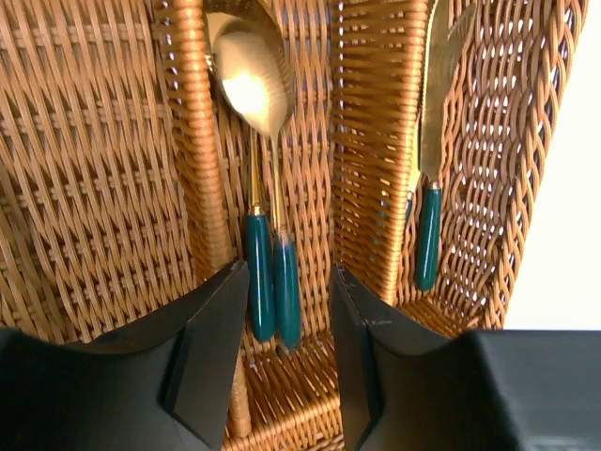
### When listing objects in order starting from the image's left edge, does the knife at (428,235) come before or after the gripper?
after

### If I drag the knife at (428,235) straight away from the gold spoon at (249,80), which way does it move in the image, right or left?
right

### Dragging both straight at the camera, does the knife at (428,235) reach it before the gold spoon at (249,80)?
no

